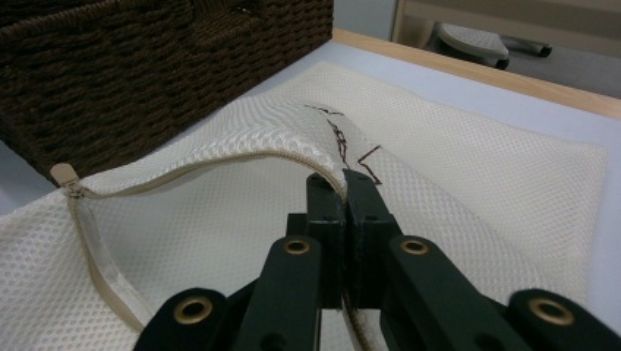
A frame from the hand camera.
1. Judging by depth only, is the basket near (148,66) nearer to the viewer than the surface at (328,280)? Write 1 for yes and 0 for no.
0
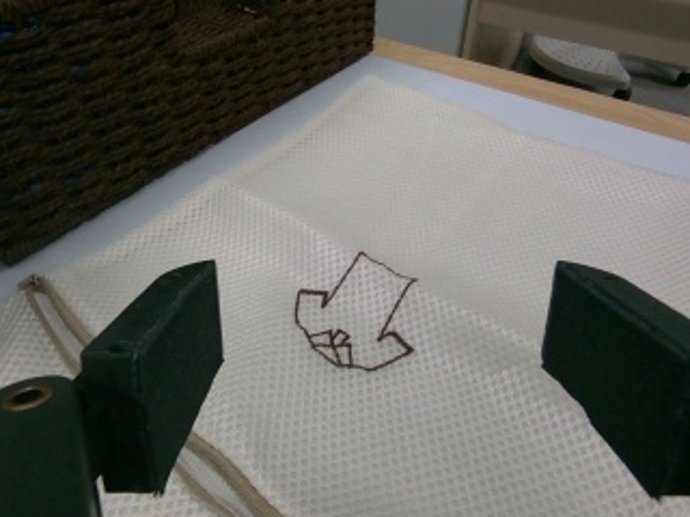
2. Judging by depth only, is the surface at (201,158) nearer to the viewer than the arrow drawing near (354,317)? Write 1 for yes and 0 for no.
0
